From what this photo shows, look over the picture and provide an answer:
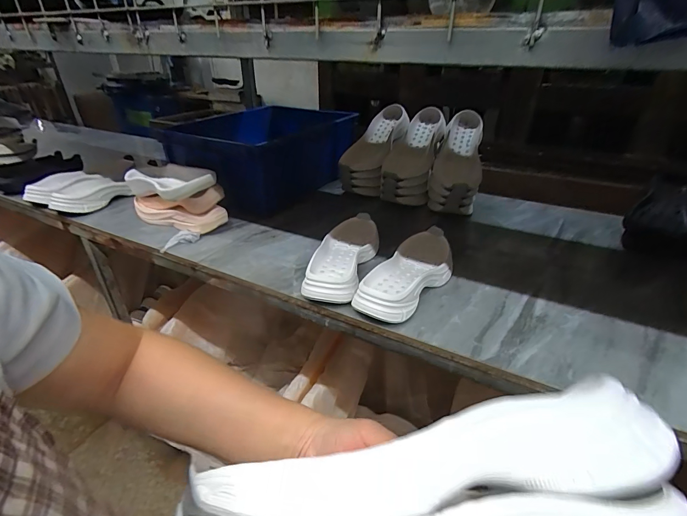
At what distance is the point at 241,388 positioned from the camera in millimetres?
317

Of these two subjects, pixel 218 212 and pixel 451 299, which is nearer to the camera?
pixel 451 299

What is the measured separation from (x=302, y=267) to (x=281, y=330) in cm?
84.8

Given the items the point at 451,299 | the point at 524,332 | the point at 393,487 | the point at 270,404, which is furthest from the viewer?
the point at 451,299

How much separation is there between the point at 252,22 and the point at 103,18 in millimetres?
267

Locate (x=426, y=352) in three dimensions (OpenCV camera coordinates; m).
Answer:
(0.119, 0.136, 0.506)

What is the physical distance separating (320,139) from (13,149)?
1.048m

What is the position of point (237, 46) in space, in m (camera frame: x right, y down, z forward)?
(-0.124, -0.248, 0.414)

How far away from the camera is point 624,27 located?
227 mm

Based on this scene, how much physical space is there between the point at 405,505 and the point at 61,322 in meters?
0.245

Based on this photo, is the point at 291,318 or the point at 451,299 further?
the point at 291,318

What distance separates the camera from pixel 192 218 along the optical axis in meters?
0.767

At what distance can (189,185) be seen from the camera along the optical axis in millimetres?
689

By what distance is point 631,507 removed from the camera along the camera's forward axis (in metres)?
0.164

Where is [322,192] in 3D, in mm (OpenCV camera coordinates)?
(-59, -185, 1008)

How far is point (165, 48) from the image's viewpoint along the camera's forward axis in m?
0.469

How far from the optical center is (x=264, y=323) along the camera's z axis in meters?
1.450

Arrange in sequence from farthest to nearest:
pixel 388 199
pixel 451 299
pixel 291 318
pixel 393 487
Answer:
pixel 291 318 → pixel 388 199 → pixel 451 299 → pixel 393 487

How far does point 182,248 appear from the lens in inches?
28.73

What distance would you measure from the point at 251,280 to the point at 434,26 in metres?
0.468

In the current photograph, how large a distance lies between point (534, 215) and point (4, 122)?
233.2cm

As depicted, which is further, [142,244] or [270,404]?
[142,244]

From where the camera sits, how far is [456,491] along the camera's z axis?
179 millimetres
